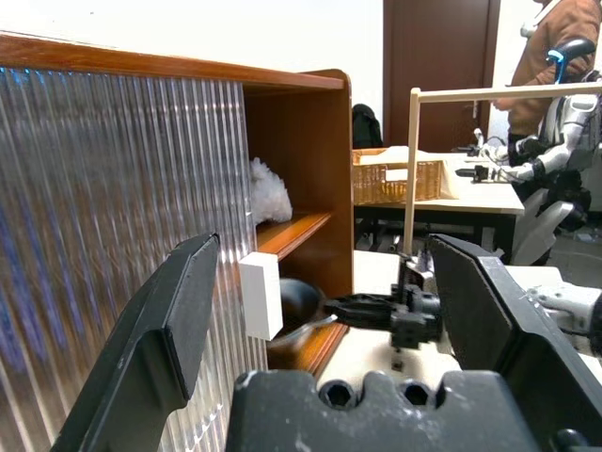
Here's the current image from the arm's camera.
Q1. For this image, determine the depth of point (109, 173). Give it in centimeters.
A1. ~17.4 cm

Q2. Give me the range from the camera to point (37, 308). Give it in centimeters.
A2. ~15.0 cm

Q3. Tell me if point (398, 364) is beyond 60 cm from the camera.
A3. no

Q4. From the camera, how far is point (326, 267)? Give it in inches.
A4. ~19.6 in

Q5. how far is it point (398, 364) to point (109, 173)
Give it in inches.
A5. ~14.5 in

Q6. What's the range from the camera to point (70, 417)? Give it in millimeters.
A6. ~60 mm

